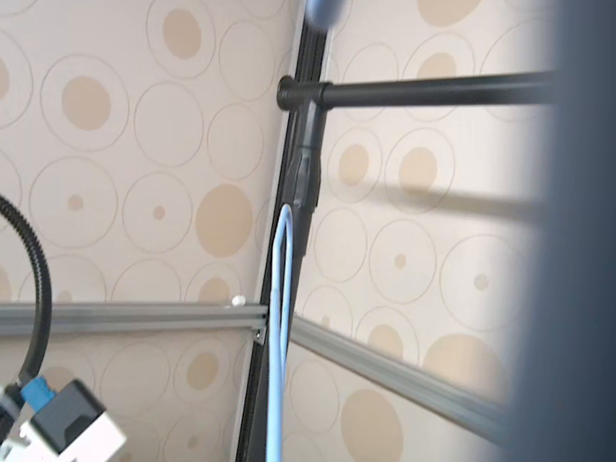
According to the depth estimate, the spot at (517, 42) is 56.6 cm from the camera.
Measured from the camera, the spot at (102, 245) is 60.2 cm away.
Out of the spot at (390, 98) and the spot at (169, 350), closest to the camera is the spot at (390, 98).
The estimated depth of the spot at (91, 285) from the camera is 60.0 cm.
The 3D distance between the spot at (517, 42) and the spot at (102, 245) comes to 54.0 cm.
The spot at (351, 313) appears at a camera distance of 70.3 cm.
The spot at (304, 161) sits 42.8 cm from the camera.
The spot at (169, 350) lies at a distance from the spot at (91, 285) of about 15.4 cm.
